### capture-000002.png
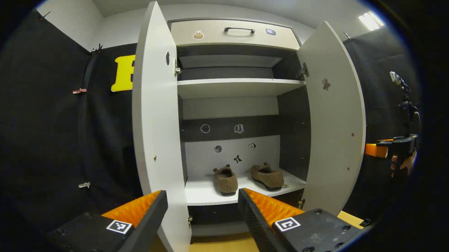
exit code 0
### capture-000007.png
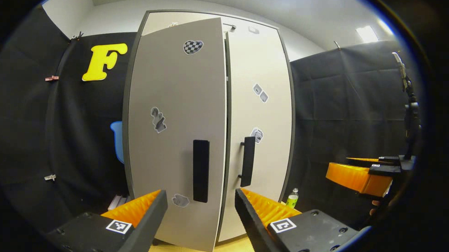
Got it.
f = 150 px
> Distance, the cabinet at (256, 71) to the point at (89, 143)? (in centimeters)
97.0 centimetres
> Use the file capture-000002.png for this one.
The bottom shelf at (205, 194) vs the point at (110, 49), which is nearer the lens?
The bottom shelf at (205, 194)
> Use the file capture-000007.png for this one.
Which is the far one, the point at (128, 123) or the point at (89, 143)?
The point at (89, 143)
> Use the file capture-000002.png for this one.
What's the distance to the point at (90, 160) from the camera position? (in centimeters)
62.0 centimetres
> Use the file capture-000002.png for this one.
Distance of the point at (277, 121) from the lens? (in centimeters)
75.8 centimetres
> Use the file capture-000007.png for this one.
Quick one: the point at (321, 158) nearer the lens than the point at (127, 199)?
No
